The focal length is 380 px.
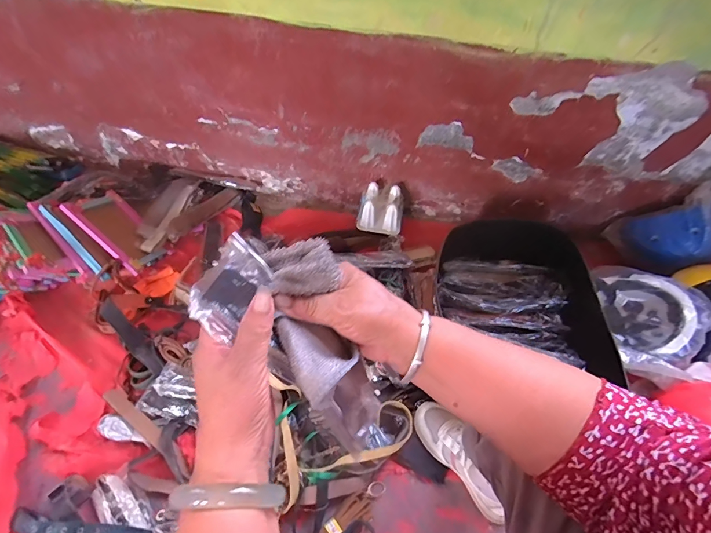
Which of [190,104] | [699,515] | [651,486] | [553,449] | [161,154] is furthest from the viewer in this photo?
[161,154]

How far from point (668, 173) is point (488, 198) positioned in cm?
41.7

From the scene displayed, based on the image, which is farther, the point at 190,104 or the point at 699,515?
the point at 190,104

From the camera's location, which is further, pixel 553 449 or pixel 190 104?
pixel 190 104

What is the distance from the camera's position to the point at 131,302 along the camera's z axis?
91.5 cm

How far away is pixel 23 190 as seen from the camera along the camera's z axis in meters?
1.094

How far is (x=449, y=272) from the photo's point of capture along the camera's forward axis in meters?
0.972

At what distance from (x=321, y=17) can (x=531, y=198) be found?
27.30 inches

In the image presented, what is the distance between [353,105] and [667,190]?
821mm

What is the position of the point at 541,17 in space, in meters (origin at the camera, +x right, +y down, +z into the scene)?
(0.359, -0.480, 0.740)

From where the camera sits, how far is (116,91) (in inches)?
39.38

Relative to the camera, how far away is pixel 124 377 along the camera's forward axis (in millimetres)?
842

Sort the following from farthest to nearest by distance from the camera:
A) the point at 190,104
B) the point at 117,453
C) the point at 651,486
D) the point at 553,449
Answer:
the point at 190,104 > the point at 117,453 > the point at 553,449 > the point at 651,486

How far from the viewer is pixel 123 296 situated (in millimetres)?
909

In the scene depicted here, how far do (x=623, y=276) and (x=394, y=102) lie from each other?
0.665m

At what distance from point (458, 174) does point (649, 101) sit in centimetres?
42.2

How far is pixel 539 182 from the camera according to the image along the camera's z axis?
39.82 inches

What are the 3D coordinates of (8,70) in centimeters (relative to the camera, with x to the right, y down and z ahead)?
(-90.9, -51.3, 100.6)

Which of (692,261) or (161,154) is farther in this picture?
(161,154)

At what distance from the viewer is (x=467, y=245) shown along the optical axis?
1.024 m

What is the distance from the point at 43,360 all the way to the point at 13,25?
0.784 meters

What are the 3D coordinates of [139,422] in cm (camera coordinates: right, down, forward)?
(-42.2, 30.4, 75.1)

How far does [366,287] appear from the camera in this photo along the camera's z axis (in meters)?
0.315
